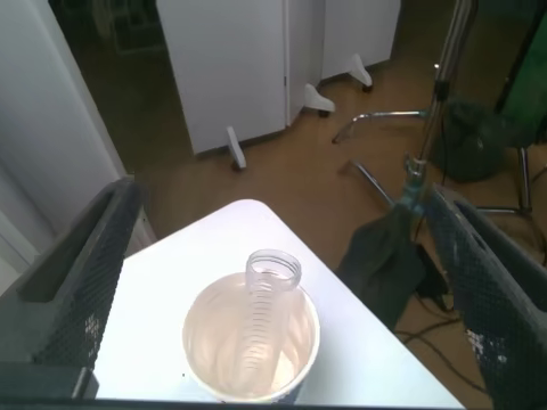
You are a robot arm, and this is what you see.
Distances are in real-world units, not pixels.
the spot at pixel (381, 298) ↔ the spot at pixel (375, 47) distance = 129.5 centimeters
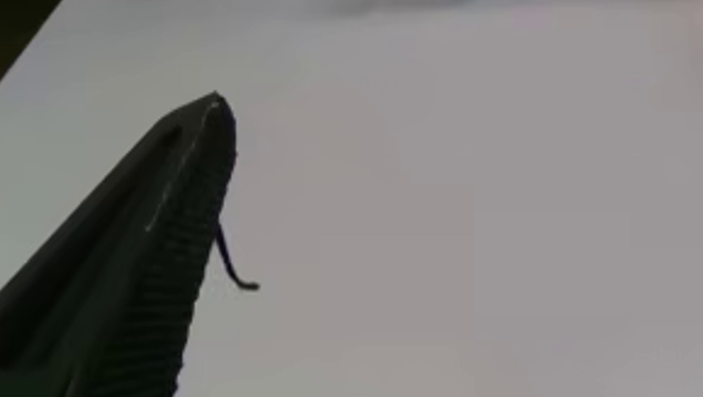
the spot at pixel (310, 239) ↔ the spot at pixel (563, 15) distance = 21.2 centimeters
